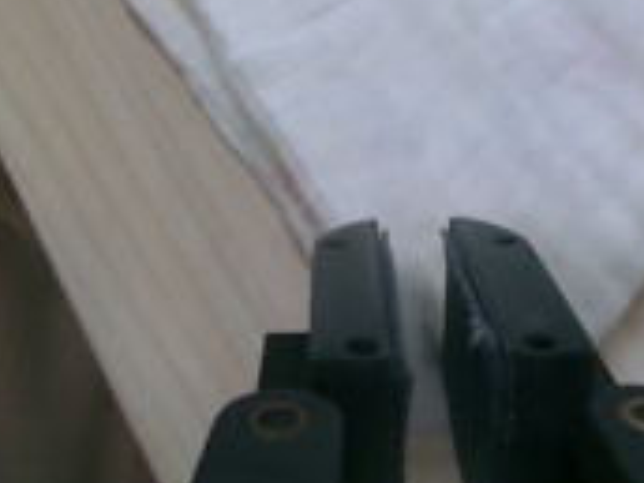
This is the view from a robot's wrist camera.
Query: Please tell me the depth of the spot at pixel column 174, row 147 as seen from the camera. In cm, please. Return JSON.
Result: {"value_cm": 14.9}
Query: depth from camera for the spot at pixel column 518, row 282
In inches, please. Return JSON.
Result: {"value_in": 3.2}
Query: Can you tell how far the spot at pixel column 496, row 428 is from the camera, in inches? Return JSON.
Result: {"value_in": 2.9}
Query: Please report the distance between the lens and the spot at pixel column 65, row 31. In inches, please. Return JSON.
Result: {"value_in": 6.7}
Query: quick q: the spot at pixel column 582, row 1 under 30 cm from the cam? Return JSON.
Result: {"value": true}
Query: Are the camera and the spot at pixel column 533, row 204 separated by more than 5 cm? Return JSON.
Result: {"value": true}
